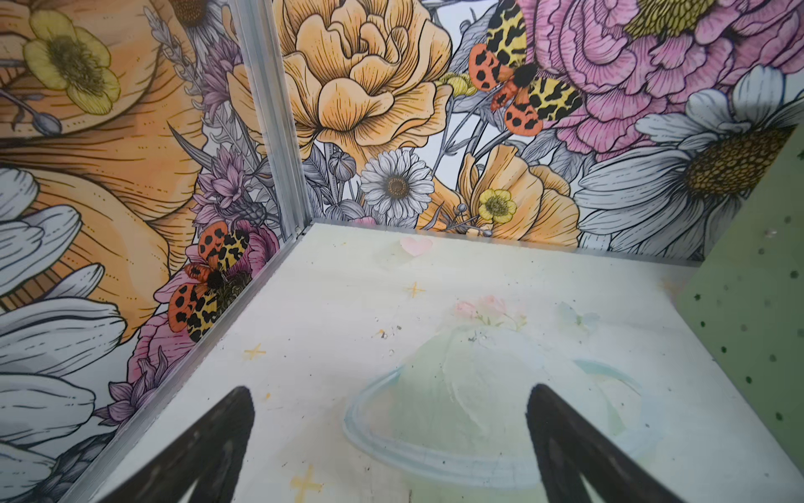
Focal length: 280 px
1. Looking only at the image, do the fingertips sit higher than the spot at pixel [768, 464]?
Yep.
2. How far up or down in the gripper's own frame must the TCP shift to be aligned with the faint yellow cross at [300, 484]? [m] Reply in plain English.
The up/down offset of the faint yellow cross at [300, 484] from the tool axis, in gripper coordinates, is 0.159 meters down.
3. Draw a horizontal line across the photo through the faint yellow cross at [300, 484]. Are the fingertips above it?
Yep.
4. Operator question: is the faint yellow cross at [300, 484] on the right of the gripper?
nope
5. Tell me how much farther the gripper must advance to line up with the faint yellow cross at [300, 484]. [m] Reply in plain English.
In the gripper's forward direction, the gap from the tips to the faint yellow cross at [300, 484] measures 0.053 meters.
